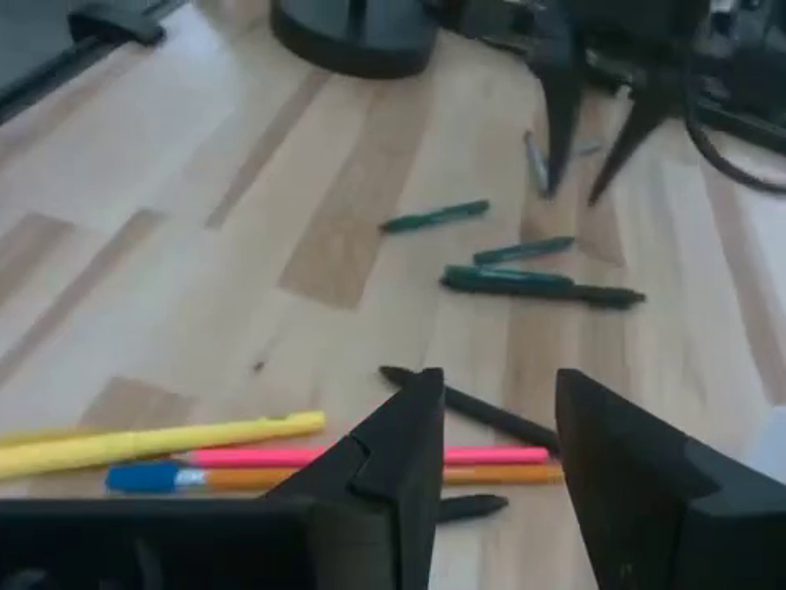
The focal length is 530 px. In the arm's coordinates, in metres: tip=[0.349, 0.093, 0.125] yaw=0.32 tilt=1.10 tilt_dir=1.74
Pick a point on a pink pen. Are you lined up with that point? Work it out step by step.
Pink pen: pixel (460, 456)
Where the gripper would land if lowered straight down: (371, 569)
Offset right in the picture ≈ 0.036 m
Offset up in the picture ≈ 0.051 m
Picture right, in the arm's axes = (cos(yaw), sin(yaw)) = (cos(0.32), sin(0.32)) = (0.949, 0.315)
Picture up, in the arm's axes = (-sin(yaw), cos(yaw)) = (-0.315, 0.949)
Move = offset right * picture right + offset up * picture up = 0.036 * (0.949, 0.315) + 0.051 * (-0.315, 0.949) = (0.018, 0.060) m
New position = tip + move = (0.349, 0.093) + (0.018, 0.060) = (0.367, 0.153) m
Length of the move = sqrt(0.018^2 + 0.060^2) = 0.063 m
Lined up (within 0.02 m)? 0.063 >= 0.02, so no
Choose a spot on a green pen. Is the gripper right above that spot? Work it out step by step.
Green pen: pixel (460, 212)
Where the gripper would land if lowered straight down: (371, 569)
Offset right in the picture ≈ 0.038 m
Offset up in the picture ≈ 0.232 m
Picture right, in the arm's axes = (cos(yaw), sin(yaw)) = (cos(0.32), sin(0.32)) = (0.949, 0.315)
Picture up, in the arm's axes = (-sin(yaw), cos(yaw)) = (-0.315, 0.949)
Move = offset right * picture right + offset up * picture up = 0.038 * (0.949, 0.315) + 0.232 * (-0.315, 0.949) = (-0.037, 0.232) m
New position = tip + move = (0.349, 0.093) + (-0.037, 0.232) = (0.312, 0.325) m
Length of the move = sqrt((-0.037)^2 + 0.232^2) = 0.235 m
Lined up (within 0.02 m)? 0.235 >= 0.02, so no
